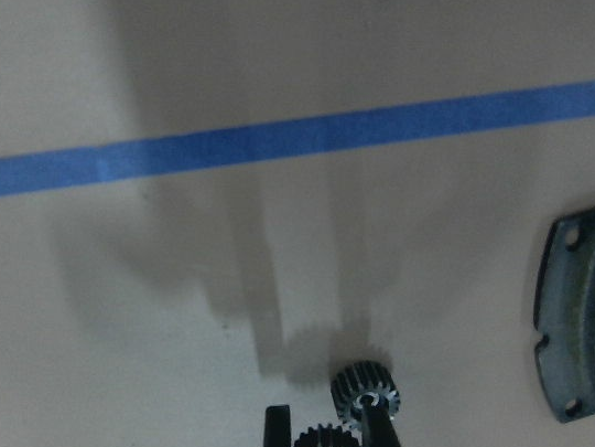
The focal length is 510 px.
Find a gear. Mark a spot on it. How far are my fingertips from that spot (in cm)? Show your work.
Where the fingertips would meet: at (325, 437), depth ≈ 16.0 cm
Gear: at (363, 381), depth ≈ 16.7 cm
Forward = object depth - fingertip depth = 16.7 - 16.0 = 0.7 cm
Right of the fingertips ≈ 1.3 cm
Down from the fingertips ≈ -1.6 cm
Straight-line distance = √(forward² + right² + down²) = √(0.7² + 1.3² + (-1.6)²) = 2.2 cm
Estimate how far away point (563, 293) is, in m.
0.17
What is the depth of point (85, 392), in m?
0.16
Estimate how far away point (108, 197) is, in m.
0.14
